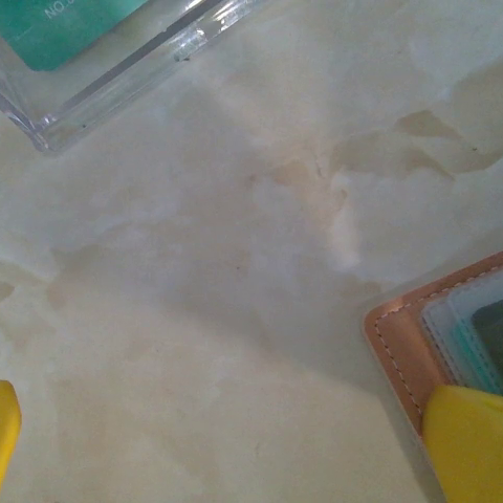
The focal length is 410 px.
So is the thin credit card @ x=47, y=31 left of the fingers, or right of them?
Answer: left
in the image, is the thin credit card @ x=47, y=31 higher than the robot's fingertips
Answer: yes
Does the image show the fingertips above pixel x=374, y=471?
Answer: yes
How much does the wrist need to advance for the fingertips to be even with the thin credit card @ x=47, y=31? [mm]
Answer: 68 mm
